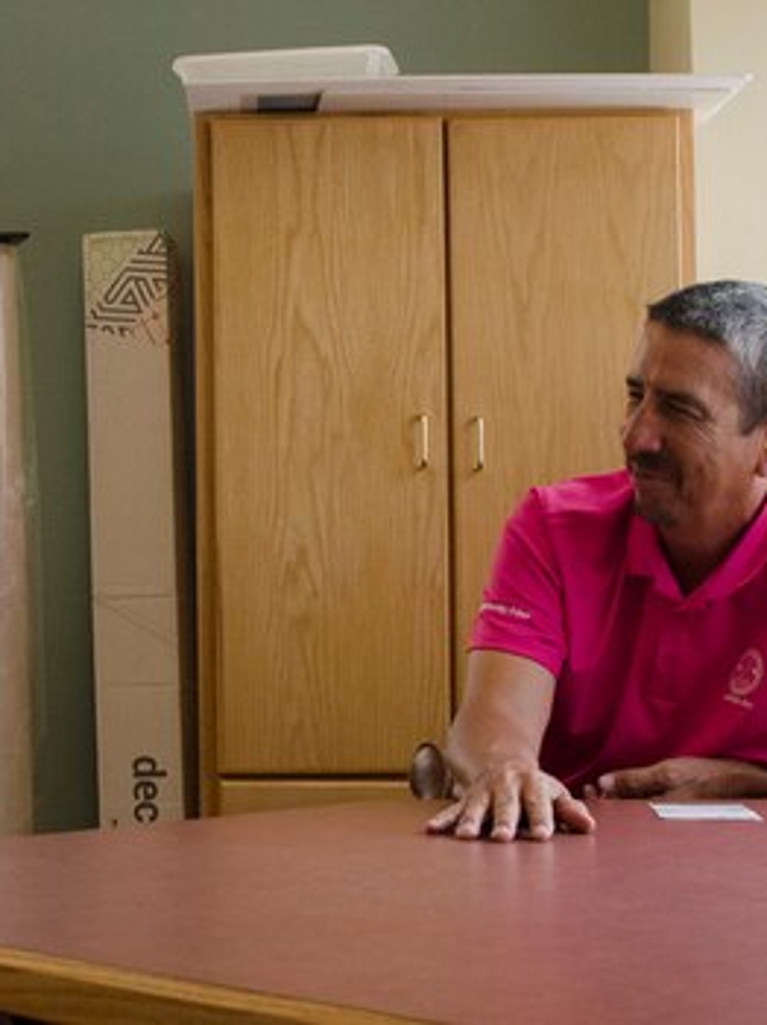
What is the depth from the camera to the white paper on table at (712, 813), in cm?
151.8
